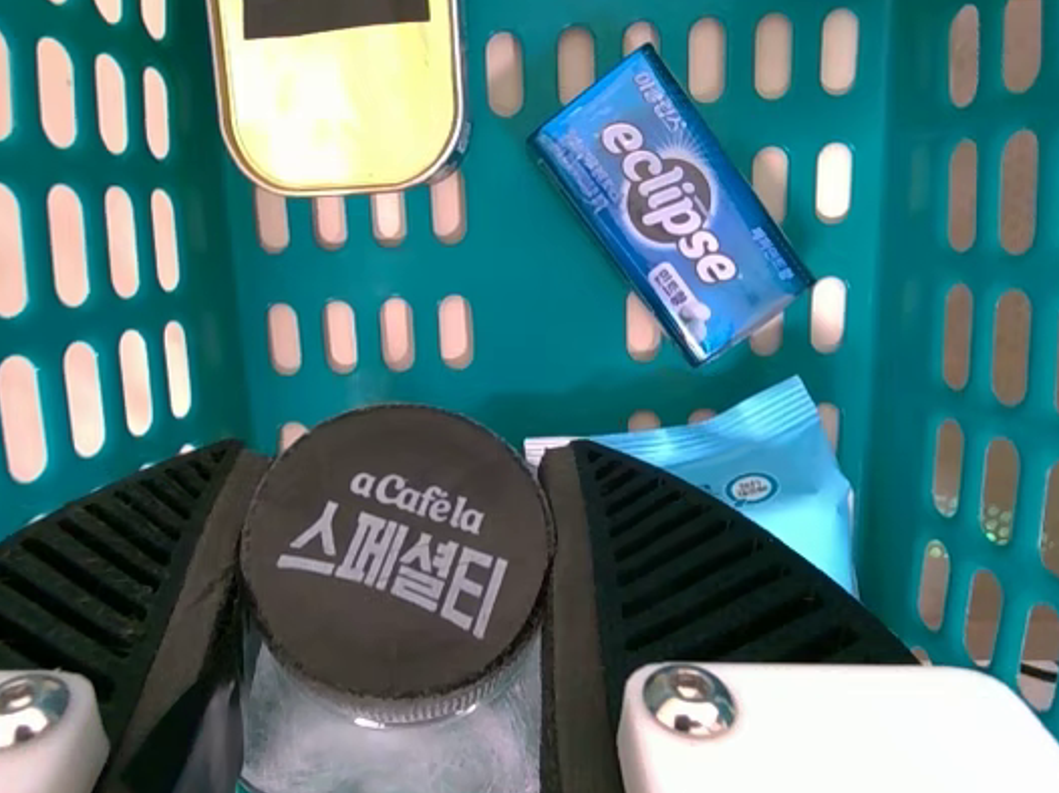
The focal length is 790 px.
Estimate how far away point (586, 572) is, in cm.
9.3
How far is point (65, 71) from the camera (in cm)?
16.7
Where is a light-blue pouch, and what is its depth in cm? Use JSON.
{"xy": [747, 465], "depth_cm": 21.2}
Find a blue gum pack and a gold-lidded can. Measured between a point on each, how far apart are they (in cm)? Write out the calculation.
Blue gum pack: at (675, 202), depth ≈ 20.1 cm
Gold-lidded can: at (335, 57), depth ≈ 17.4 cm
Gap in the image plane ≈ 8.7 cm
Depth gap = 20.1 − 17.4 = 2.7 cm
Total distance = √(gap in the image plane² + depth gap²) = √(8.7² + 2.7²) = 9.1 cm
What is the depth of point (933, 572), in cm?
20.6
